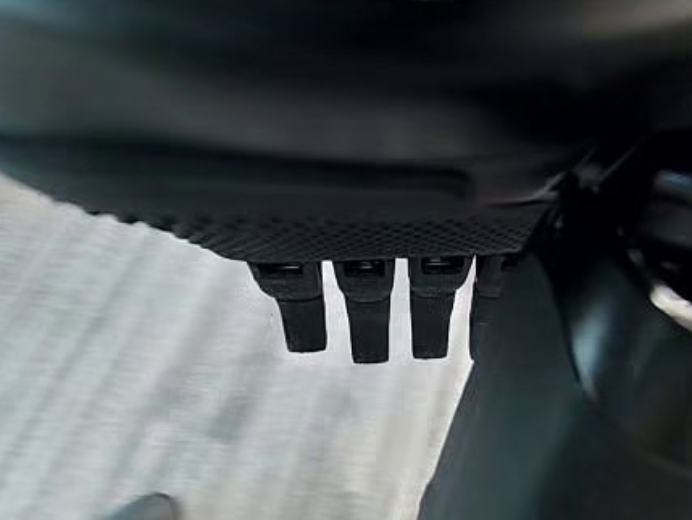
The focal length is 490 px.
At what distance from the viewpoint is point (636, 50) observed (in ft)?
0.16

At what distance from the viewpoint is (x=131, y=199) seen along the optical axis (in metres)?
0.07

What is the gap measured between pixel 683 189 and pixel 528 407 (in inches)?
1.33

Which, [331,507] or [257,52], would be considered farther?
[331,507]

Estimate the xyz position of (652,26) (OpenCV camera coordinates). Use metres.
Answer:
(0.030, -0.023, 0.047)

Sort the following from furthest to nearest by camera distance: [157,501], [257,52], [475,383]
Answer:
[157,501], [475,383], [257,52]

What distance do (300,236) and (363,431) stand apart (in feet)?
1.76

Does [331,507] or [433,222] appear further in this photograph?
[331,507]

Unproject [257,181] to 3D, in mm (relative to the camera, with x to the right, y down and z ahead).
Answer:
(-11, -10, 66)

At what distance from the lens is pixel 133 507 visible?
520 mm

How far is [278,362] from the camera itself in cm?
61.6

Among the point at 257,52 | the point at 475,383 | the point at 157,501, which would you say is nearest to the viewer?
the point at 257,52

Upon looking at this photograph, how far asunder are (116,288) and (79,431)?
0.580 ft

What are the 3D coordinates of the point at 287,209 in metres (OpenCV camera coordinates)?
(-0.008, -0.007, 0.072)

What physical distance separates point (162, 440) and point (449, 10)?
60.7cm

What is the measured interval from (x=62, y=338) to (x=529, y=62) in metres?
0.68

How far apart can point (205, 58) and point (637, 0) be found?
42 mm

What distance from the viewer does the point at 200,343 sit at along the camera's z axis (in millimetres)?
623

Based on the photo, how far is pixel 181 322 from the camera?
24.92 inches

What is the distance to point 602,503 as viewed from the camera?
0.184ft

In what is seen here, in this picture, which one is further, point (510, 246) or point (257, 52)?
point (510, 246)

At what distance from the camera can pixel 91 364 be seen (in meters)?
0.60

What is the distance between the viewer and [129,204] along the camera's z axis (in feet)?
0.23
